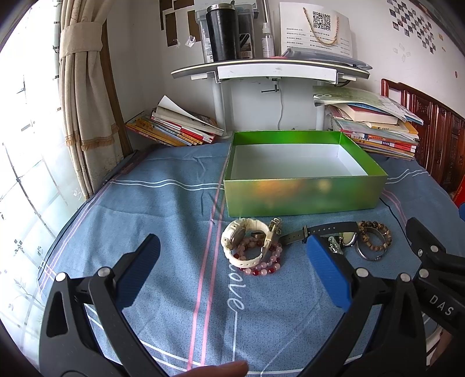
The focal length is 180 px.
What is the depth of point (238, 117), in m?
0.635
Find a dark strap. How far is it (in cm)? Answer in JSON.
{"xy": [343, 227], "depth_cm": 19.9}
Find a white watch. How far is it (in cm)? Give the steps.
Pixel: (234, 232)
Edges: (221, 242), (270, 244)
Size in pixels = √((270 - 221)² + (244 - 242)²) = 49 px
Actual size ≈ 6.1 cm
Depth = focal length · actual size / size in pixels = 180 · 6.1 / 49 = 22.4 cm
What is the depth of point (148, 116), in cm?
50.8
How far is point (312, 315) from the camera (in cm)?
14.3
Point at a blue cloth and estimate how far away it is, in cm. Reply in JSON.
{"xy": [273, 322], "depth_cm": 14.5}
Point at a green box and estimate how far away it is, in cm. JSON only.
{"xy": [278, 173], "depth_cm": 37.6}
